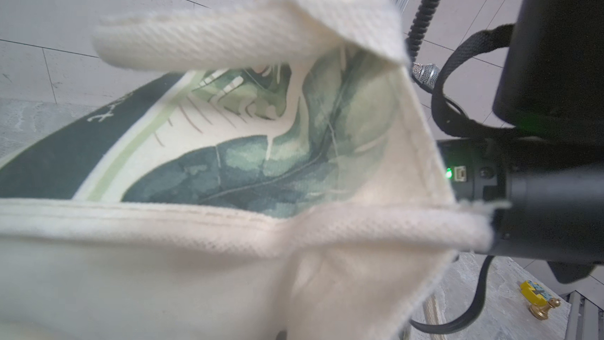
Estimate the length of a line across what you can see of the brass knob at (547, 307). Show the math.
True span ≈ 5.2 cm
Edges: (532, 313), (560, 304)
Span in pixels = √((560 - 532)² + (313 - 304)²) = 29 px
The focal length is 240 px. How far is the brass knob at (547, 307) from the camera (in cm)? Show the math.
Depth = focal length · true span / span in pixels = 240 · 5.2 / 29 = 43.0 cm
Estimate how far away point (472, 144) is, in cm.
10.6
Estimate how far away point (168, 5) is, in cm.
44.5
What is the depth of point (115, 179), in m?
0.082
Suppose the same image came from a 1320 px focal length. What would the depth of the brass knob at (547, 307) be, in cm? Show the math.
Depth = focal length · true span / span in pixels = 1320 · 5.2 / 29 = 236.7 cm
